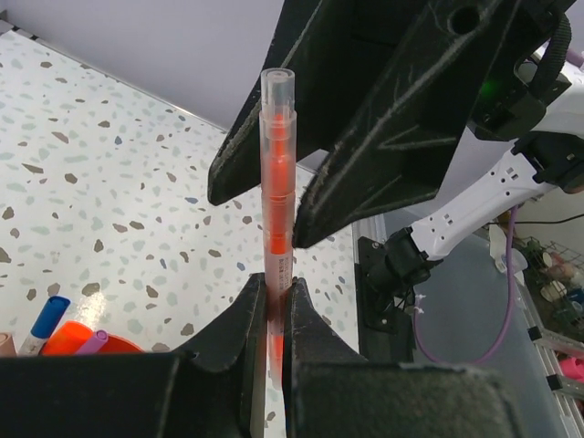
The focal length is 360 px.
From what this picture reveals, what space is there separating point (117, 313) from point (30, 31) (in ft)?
1.932

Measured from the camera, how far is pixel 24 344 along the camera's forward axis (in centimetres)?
27.4

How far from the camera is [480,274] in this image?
2.954ft

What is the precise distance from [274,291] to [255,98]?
0.065 m

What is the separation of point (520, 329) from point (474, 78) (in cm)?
91.8

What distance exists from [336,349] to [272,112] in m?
0.057

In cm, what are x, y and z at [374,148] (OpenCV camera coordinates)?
(2.2, -2.1, 10.0)

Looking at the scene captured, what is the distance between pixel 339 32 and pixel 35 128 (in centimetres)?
55.8

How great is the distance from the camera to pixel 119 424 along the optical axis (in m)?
0.029

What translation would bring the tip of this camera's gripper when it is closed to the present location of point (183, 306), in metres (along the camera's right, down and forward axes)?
(-0.145, 0.089, 0.330)

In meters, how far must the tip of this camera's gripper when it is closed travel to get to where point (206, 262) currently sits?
0.409

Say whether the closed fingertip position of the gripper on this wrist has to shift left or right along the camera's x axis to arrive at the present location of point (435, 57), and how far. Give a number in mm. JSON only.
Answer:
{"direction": "right", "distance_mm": 48}

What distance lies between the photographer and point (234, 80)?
2.321 feet

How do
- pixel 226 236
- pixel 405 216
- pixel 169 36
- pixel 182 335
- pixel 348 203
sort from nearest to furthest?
pixel 348 203, pixel 182 335, pixel 226 236, pixel 169 36, pixel 405 216

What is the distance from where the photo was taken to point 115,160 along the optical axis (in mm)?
556

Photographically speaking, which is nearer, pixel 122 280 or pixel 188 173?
pixel 122 280

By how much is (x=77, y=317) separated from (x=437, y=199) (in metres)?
0.812

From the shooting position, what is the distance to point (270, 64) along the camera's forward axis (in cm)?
12.3

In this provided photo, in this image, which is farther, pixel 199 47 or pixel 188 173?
pixel 199 47

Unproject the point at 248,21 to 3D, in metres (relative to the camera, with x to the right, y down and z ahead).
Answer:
(-0.087, -0.356, 0.626)

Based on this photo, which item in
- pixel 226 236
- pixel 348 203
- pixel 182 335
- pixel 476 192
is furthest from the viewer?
pixel 226 236

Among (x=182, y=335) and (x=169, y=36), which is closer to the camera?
(x=182, y=335)

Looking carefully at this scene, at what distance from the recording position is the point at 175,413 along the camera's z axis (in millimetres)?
32

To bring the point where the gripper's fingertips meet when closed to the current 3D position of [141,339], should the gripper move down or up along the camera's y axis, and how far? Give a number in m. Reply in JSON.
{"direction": "down", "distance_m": 0.118}

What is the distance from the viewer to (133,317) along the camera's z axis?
17.24 inches

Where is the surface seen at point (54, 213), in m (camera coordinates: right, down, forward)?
(-0.320, -0.012, 0.462)

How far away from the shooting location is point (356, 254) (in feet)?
2.347
